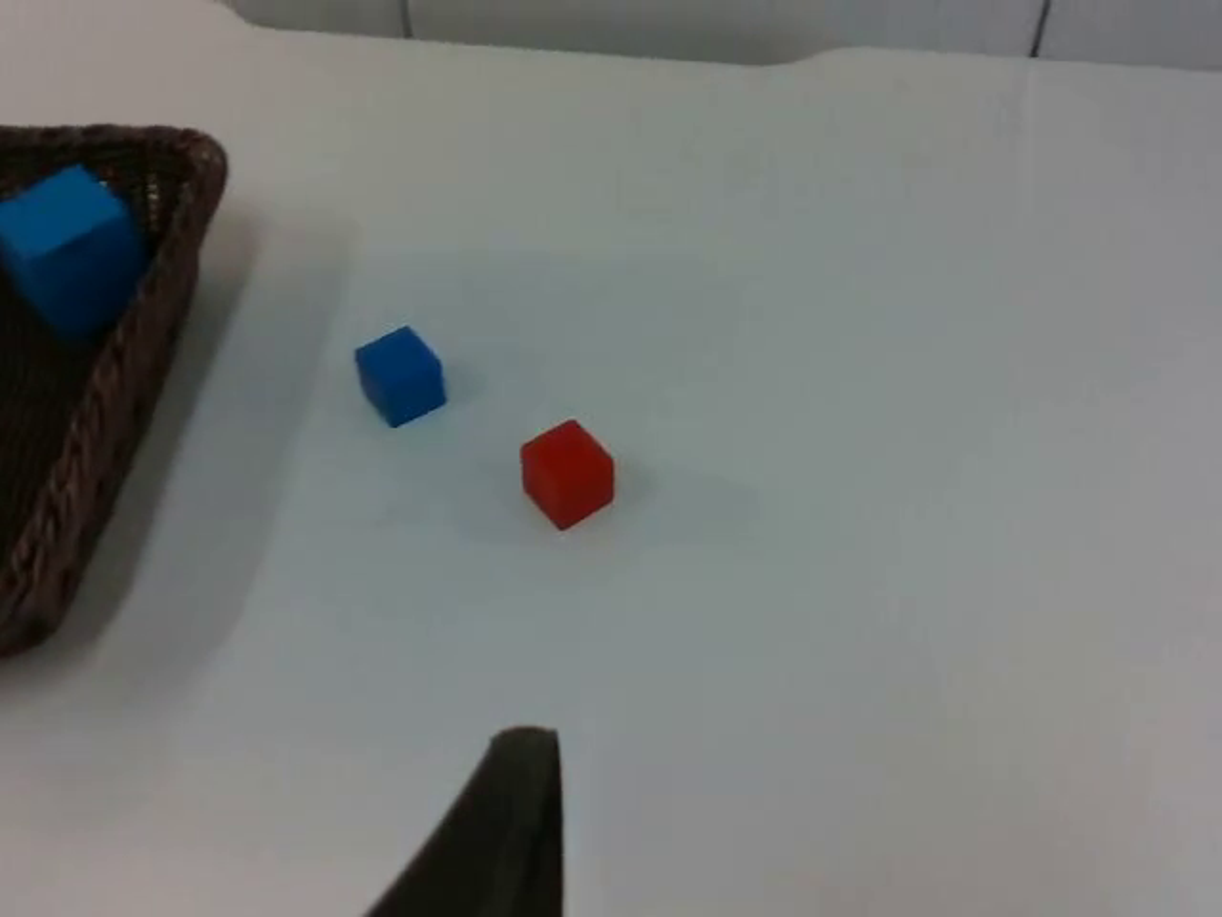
Counting objects from the left edge of the photo, would the small blue block at 396,363 be counted before the big blue block at 69,237?
Answer:
No
If a grasp were aimed at the exact centre of this view, on which side of the gripper would the basket at 86,453 be, right or left?
Answer:
Left
Shifting the small blue block at 396,363 which way, left or right in the camera view, would widen the horizontal gap between it and the big blue block at 69,237?
Answer:
Right
